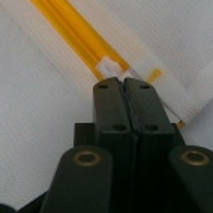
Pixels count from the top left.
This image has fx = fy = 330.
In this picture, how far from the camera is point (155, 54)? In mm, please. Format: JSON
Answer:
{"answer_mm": 125}
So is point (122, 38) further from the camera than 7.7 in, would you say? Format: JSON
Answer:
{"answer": false}
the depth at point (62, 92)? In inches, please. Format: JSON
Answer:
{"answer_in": 4.6}
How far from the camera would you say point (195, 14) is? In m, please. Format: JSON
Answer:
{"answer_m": 0.134}
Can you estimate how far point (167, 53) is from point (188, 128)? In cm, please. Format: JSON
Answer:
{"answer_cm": 3.4}
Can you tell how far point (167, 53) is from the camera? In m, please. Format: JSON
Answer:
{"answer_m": 0.130}
